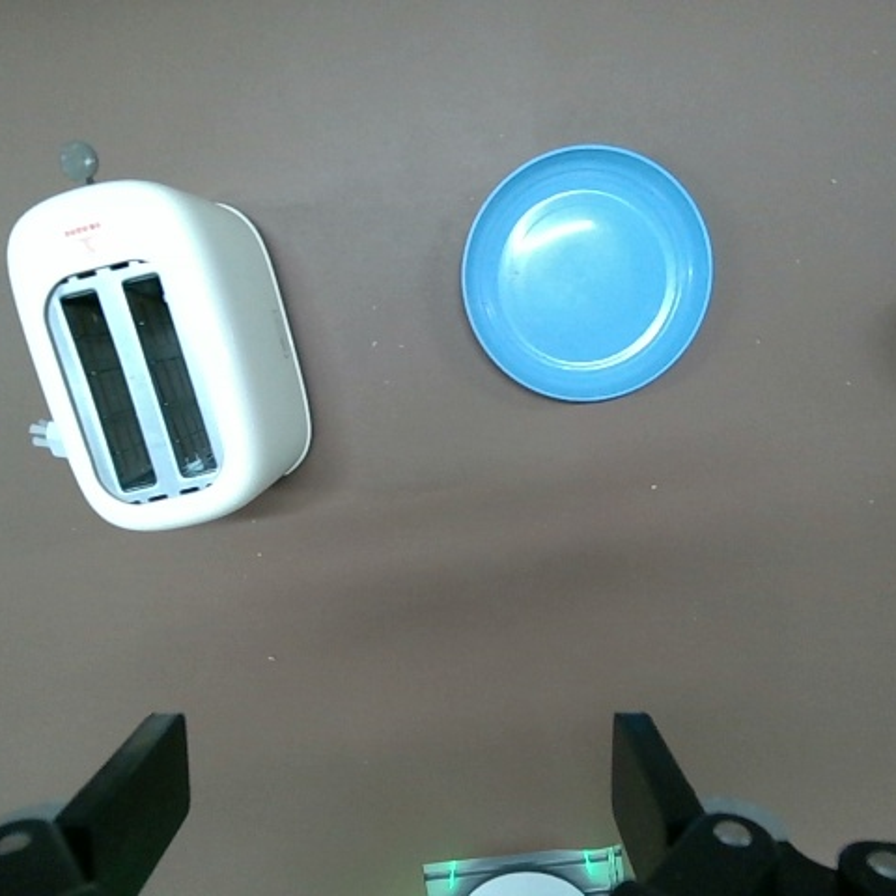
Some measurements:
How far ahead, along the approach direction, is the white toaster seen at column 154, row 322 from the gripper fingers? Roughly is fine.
13 in
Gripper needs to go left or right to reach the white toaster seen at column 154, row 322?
left
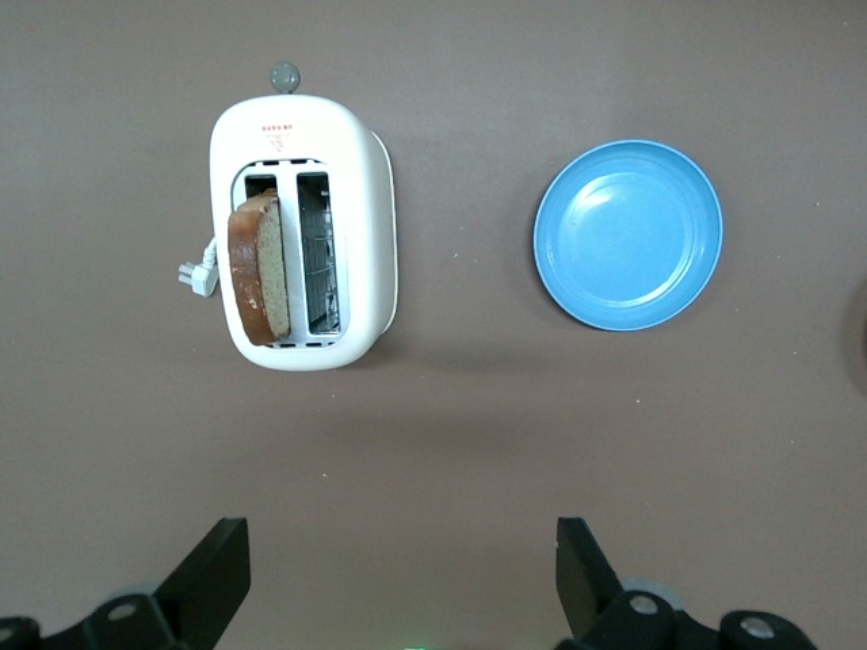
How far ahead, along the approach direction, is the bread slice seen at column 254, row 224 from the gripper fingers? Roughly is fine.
8 in
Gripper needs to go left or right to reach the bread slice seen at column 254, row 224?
left
